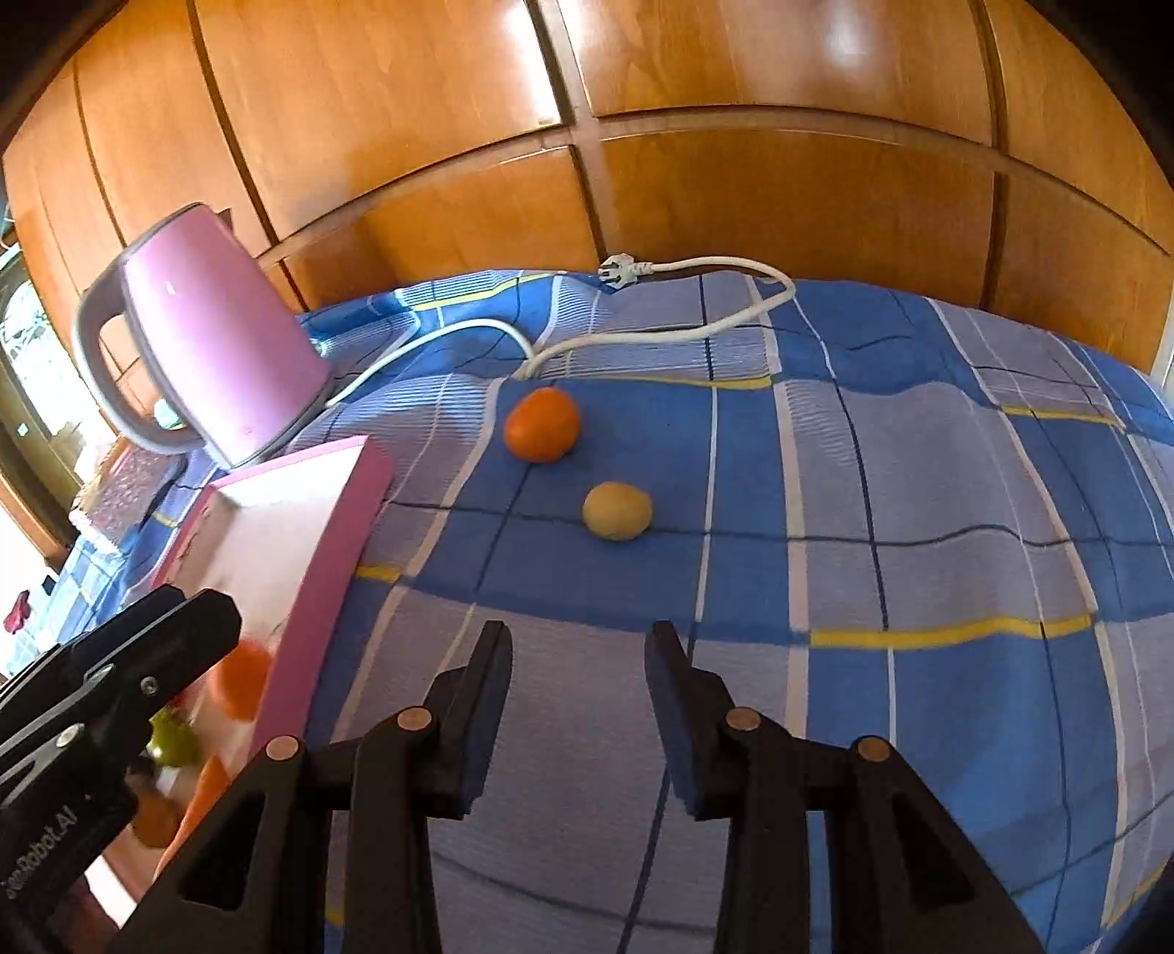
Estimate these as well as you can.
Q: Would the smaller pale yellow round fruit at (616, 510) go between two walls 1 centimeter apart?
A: no
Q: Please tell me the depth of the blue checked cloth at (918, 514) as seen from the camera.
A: about 6.5 inches
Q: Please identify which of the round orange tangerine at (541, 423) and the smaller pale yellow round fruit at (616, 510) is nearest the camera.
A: the smaller pale yellow round fruit
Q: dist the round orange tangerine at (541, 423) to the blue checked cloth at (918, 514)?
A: about 7.6 inches
